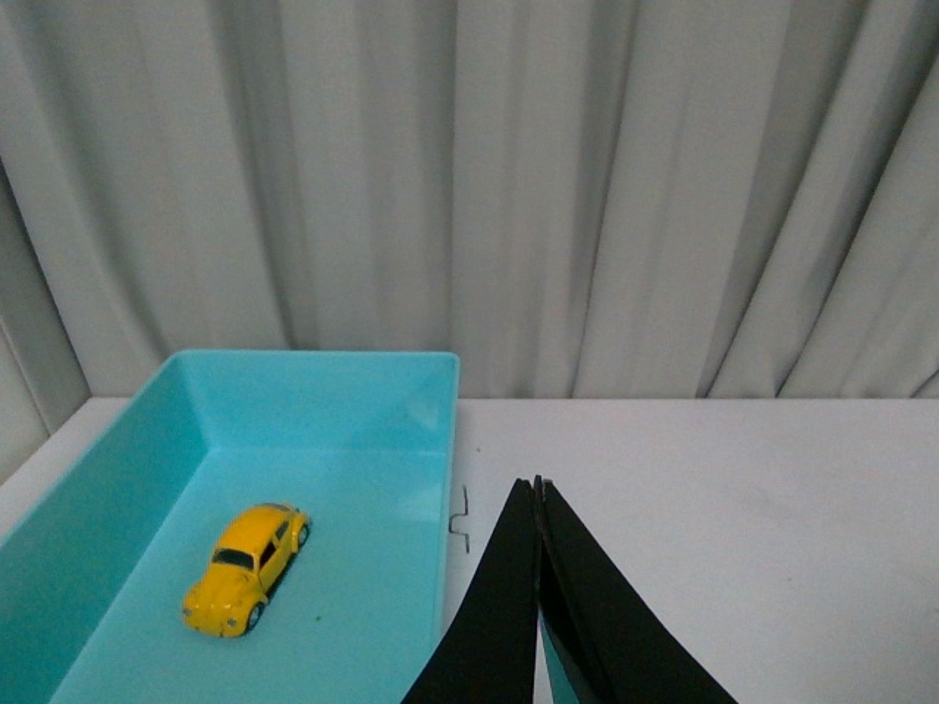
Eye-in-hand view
The breadth of the toy car @ 223,605 is about five centimetres.
The toy car @ 223,605 and the turquoise bin @ 141,550 sit about eleven centimetres from each other.
Of the turquoise bin @ 141,550 and the toy car @ 223,605, the one in front from the camera's view is the toy car.
